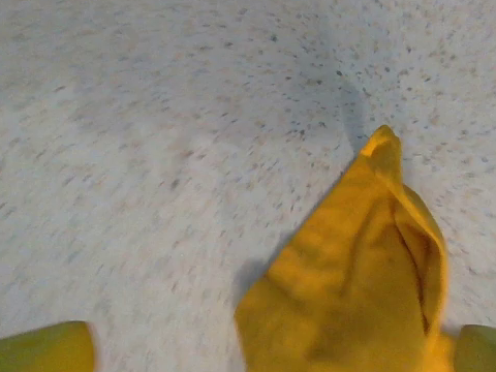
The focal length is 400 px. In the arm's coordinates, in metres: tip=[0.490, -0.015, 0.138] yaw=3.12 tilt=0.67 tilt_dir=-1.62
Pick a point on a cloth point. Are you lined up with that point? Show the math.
Cloth point: pixel (360, 293)
Going straight down, the gripper lands at: (267, 309)
Offset right in the image ≈ 0.046 m
Offset up in the image ≈ 0.008 m
Image right, in the arm's axes = (cos(yaw), sin(yaw)) = (cos(3.12), sin(3.12)) = (-1.000, 0.022)
Image up, in the arm's axes = (-sin(yaw), cos(yaw)) = (-0.022, -1.000)
Move = offset right * image right + offset up * image up = 0.046 * (-1.000, 0.022) + 0.008 * (-0.022, -1.000) = (-0.046, -0.007) m
Target = tip + move = (0.490, -0.015) + (-0.046, -0.007) = (0.444, -0.022) m
Distance to move = sqrt((-0.046)^2 + (-0.007)^2) = 0.047 m
Lined up (within 0.02 m)? 0.047 >= 0.02, so no
